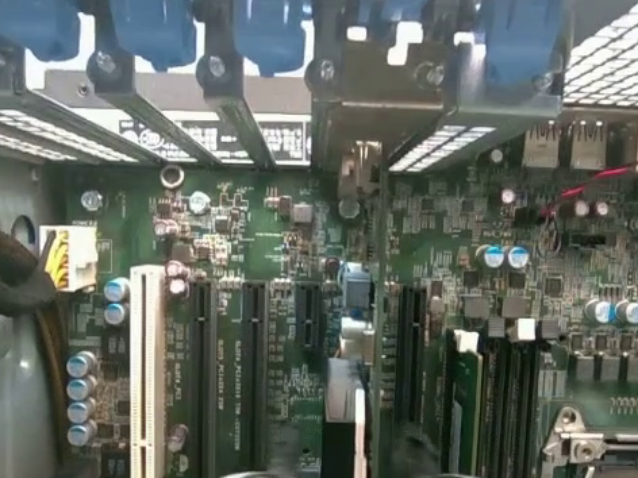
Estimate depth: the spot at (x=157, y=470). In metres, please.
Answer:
0.199 m from the camera.
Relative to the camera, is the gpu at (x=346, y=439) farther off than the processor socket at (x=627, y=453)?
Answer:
no
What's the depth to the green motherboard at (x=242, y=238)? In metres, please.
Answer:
Depth: 0.211 m.
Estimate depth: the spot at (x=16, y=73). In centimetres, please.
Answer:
Depth: 10.1 cm.
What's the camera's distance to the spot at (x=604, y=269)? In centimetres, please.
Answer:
It's about 21.2 cm away.
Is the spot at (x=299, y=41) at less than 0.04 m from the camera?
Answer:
no
